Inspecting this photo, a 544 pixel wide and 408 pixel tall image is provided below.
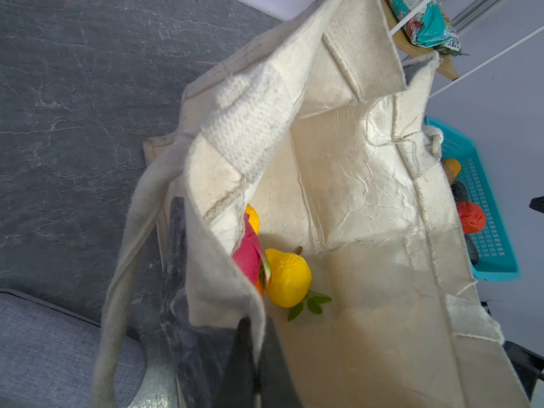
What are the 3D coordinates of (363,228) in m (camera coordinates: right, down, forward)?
(0.110, 0.027, 0.299)

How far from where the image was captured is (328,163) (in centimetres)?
29.6

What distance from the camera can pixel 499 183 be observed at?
680mm

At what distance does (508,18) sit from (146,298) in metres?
1.02

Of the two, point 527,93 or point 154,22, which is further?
point 527,93

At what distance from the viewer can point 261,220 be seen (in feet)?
1.12

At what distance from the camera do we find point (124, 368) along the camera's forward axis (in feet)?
0.70

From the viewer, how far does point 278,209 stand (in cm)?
34.8

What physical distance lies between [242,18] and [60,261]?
1.736 ft

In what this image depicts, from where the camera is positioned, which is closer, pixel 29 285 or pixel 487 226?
pixel 29 285

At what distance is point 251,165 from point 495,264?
80.2 centimetres

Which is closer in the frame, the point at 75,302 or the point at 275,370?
the point at 275,370

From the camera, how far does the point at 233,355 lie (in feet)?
0.24

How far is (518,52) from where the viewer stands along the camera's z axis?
647 mm

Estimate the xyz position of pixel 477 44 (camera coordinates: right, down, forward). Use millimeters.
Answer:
(579, -424, 710)

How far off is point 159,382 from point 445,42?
2.546ft

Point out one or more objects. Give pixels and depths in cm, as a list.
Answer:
- yellow citrus (288, 279): 26.5 cm

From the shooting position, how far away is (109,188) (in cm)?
27.2
